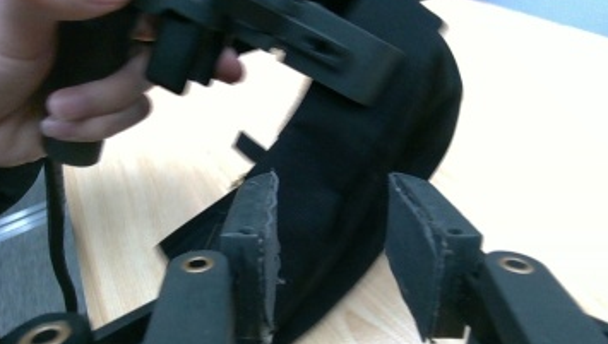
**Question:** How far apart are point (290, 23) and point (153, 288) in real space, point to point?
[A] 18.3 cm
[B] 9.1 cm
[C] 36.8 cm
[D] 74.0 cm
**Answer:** [A]

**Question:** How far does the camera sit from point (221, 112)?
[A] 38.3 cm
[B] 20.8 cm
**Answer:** [A]

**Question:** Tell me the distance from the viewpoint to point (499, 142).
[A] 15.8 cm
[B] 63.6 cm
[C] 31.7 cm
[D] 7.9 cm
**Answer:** [C]

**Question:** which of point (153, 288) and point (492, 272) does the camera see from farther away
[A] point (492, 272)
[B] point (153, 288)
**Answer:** [B]

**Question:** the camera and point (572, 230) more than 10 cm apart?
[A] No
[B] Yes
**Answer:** [B]

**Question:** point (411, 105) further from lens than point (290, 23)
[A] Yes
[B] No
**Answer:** [A]

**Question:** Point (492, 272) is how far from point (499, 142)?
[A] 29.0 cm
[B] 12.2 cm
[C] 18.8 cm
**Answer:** [A]

